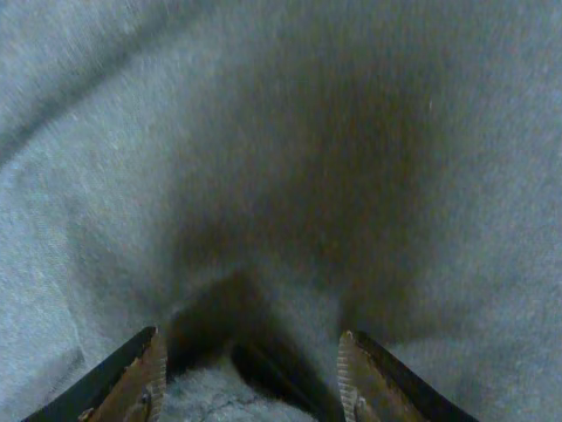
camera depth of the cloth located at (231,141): 9.8 cm
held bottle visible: no
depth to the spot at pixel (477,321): 10.5 cm
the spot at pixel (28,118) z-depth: 10.1 cm
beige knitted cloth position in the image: no beige knitted cloth in view
